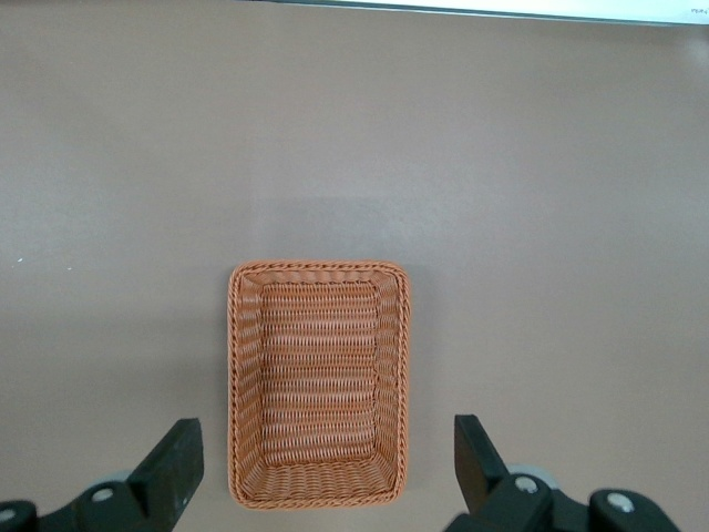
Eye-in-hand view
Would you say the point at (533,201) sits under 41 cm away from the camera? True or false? false
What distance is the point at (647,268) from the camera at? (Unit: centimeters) about 67.2 cm
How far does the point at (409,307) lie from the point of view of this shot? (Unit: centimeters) about 58.8 cm
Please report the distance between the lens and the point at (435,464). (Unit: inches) about 25.8 in
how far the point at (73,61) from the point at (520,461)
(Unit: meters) about 0.888 m
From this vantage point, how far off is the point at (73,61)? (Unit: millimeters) about 602 mm
